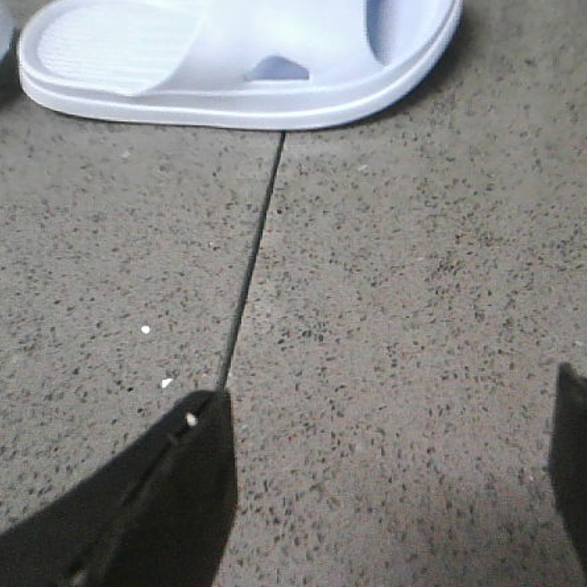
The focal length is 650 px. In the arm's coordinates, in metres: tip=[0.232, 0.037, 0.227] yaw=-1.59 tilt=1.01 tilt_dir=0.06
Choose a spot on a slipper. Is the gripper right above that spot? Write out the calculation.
Slipper: pixel (277, 40)
Going straight down, the gripper lands at: (442, 572)
Gap right in the image: about -0.059 m
Gap up in the image: about 0.221 m
Image right, in the arm's axes = (cos(yaw), sin(yaw)) = (cos(-1.59), sin(-1.59)) = (-0.019, -1.000)
Image up, in the arm's axes = (-sin(yaw), cos(yaw)) = (1.000, -0.019)
Move = gap right * image right + gap up * image up = -0.059 * (-0.019, -1.000) + 0.221 * (1.000, -0.019) = (0.222, 0.055) m
Goal = tip + move = (0.232, 0.037) + (0.222, 0.055) = (0.454, 0.092) m
Distance to move = sqrt(0.222^2 + 0.055^2) = 0.229 m
Lined up (within 0.02 m)? 0.229 >= 0.02, so no
